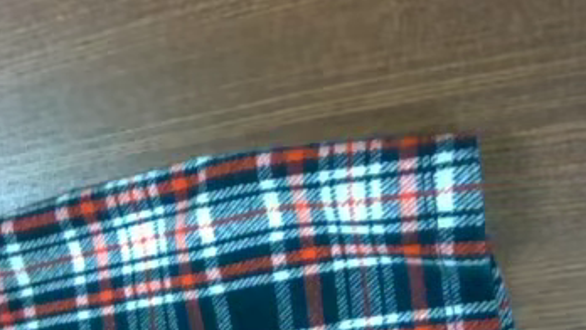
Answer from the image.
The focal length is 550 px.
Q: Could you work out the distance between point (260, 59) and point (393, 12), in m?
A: 0.054 m
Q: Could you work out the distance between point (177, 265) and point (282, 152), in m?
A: 0.062 m
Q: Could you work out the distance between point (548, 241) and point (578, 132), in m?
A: 0.040 m
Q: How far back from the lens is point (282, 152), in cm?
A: 20.9 cm
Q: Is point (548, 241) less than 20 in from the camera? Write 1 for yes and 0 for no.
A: 1
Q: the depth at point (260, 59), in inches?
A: 8.7 in
